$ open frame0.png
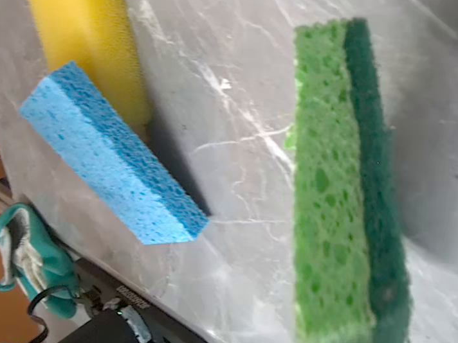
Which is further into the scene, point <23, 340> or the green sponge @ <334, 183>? point <23, 340>
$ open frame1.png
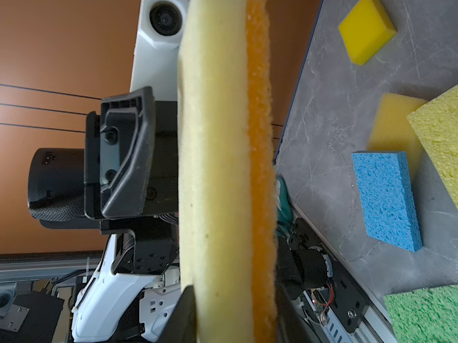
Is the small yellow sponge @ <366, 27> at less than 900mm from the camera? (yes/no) yes
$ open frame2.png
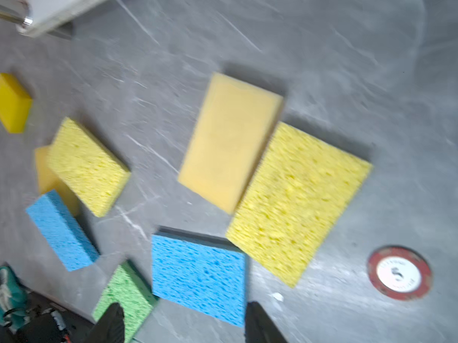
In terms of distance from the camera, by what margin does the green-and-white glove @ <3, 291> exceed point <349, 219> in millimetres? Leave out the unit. 241
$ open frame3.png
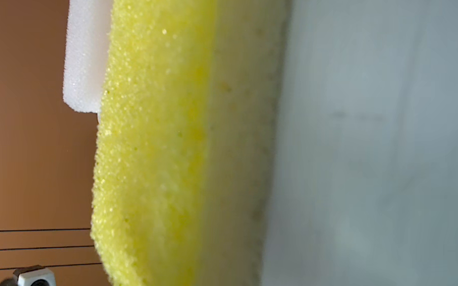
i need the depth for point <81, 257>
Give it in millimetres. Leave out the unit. 658
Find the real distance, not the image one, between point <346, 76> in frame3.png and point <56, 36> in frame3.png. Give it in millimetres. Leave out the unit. 566
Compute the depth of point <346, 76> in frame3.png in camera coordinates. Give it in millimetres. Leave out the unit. 59
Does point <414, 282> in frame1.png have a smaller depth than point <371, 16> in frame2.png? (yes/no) no
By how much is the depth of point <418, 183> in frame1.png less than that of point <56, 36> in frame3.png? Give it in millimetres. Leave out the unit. 137
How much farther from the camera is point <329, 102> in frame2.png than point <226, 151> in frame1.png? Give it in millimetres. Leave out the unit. 160
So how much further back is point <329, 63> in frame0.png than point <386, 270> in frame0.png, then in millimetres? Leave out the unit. 24
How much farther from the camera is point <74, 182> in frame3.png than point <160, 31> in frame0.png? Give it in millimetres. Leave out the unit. 339
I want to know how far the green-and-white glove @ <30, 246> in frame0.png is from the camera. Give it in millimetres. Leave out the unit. 542
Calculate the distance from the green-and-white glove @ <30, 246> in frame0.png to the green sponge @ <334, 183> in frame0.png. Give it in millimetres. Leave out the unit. 507
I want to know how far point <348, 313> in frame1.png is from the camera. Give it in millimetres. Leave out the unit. 468
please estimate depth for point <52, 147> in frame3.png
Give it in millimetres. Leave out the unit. 563
